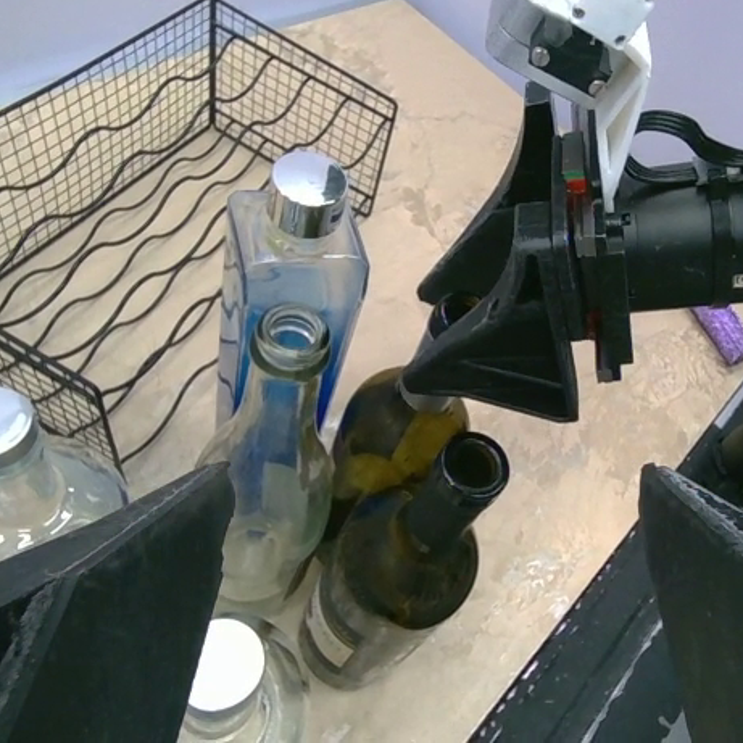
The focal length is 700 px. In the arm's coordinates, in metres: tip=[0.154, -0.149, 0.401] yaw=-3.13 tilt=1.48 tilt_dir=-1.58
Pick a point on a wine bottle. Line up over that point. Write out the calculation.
Wine bottle: pixel (397, 429)
Where the gripper would land: (300, 699)
Gap right in the picture ≈ 0.025 m
Gap up in the picture ≈ 0.121 m
Picture right, in the arm's axes = (cos(yaw), sin(yaw)) = (cos(-3.13), sin(-3.13)) = (-1.000, -0.012)
Picture up, in the arm's axes = (-sin(yaw), cos(yaw)) = (0.012, -1.000)
Move = gap right · picture right + gap up · picture up = 0.025 · (-1.000, -0.012) + 0.121 · (0.012, -1.000) = (-0.024, -0.121) m
New position = tip + move = (0.154, -0.149) + (-0.024, -0.121) = (0.130, -0.270) m
Distance to move = √((-0.024)² + (-0.121)²) = 0.123 m
Lined up before the move (within 0.02 m)? 0.123 ≥ 0.02, so no
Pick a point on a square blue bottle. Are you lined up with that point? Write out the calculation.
Square blue bottle: pixel (292, 247)
Where the gripper would land: (300, 699)
Gap right in the picture ≈ -0.043 m
Gap up in the picture ≈ 0.160 m
Picture right, in the arm's axes = (cos(yaw), sin(yaw)) = (cos(-3.13), sin(-3.13)) = (-1.000, -0.012)
Picture up, in the arm's axes = (-sin(yaw), cos(yaw)) = (0.012, -1.000)
Move = gap right · picture right + gap up · picture up = -0.043 · (-1.000, -0.012) + 0.160 · (0.012, -1.000) = (0.045, -0.159) m
New position = tip + move = (0.154, -0.149) + (0.045, -0.159) = (0.199, -0.308) m
Distance to move = √(0.045² + (-0.159)²) = 0.165 m
Lined up (within 0.02 m)? 0.165 ≥ 0.02, so no
